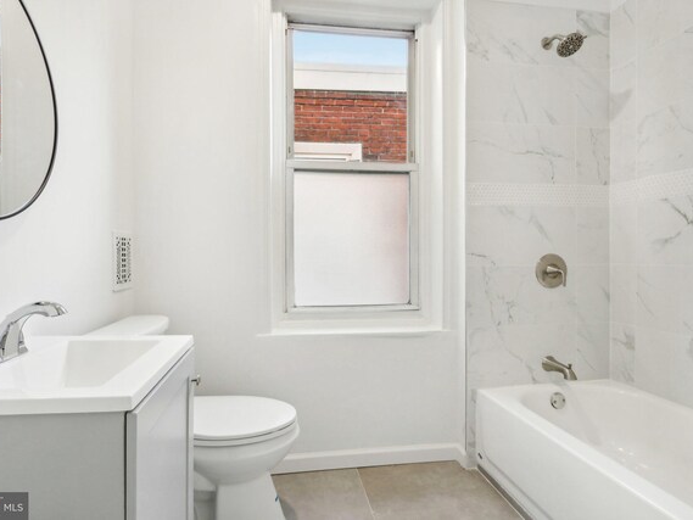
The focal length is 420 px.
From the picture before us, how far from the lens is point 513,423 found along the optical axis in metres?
1.70

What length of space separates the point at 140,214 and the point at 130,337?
0.94 metres

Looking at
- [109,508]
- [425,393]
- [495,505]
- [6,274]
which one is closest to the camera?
[109,508]

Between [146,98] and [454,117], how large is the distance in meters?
1.44

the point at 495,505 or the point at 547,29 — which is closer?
the point at 495,505

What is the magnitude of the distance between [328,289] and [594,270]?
4.46 feet

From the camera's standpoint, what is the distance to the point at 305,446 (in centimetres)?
194

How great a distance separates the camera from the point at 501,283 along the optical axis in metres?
2.05

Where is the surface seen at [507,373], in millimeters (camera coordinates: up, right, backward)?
(-554, 784, -2057)

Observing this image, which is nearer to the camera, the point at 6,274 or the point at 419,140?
the point at 6,274

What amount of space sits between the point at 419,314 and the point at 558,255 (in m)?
0.75

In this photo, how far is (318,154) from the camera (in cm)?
212

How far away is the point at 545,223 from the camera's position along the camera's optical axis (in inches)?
82.5

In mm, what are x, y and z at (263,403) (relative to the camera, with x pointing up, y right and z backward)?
(-555, -321, -1594)

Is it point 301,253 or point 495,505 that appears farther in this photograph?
point 301,253

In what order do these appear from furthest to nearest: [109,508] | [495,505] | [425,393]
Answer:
[425,393] → [495,505] → [109,508]

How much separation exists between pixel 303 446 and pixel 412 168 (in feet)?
4.83

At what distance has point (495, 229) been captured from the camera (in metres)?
2.04

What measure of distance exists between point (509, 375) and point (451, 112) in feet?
4.33

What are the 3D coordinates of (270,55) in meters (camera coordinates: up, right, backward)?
(0.97, -0.36, -1.97)

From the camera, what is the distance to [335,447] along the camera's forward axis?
1.97m

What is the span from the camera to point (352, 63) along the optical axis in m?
2.17

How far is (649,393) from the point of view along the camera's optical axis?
1.97m
